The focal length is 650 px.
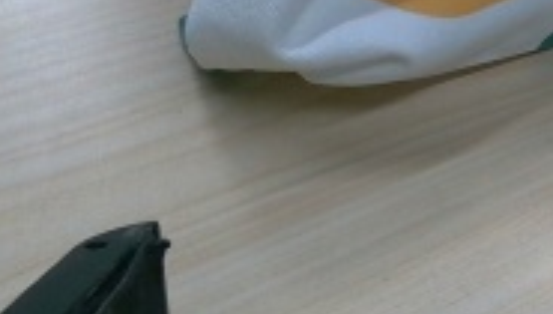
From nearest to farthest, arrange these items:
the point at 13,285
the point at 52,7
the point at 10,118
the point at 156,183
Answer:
the point at 13,285
the point at 156,183
the point at 10,118
the point at 52,7

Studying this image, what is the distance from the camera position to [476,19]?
7.36 inches

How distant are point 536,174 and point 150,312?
0.137 metres

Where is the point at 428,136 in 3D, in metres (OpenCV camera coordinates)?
(0.048, -0.007, 0.202)

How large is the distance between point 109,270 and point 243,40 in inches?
4.60

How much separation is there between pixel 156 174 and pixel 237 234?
3.2cm

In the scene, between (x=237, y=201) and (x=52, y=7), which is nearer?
(x=237, y=201)

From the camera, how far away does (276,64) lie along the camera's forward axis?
18.9cm

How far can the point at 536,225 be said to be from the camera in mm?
176

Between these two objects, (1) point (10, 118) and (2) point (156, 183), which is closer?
(2) point (156, 183)

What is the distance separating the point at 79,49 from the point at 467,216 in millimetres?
142

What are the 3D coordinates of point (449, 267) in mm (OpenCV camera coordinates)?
(46, 29, 168)

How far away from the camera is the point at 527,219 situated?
0.178 meters

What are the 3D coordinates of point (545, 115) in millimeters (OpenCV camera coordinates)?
(89, -14, 207)

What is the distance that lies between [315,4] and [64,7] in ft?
0.348

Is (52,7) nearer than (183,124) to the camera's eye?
No

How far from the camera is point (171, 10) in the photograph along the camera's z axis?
24.8 centimetres

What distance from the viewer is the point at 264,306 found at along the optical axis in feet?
0.533

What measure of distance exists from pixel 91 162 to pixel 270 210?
0.055 metres

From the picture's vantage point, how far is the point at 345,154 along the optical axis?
197 mm

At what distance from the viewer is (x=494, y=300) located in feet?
0.526

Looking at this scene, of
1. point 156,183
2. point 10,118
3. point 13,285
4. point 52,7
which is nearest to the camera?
point 13,285

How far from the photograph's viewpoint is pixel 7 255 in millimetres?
176
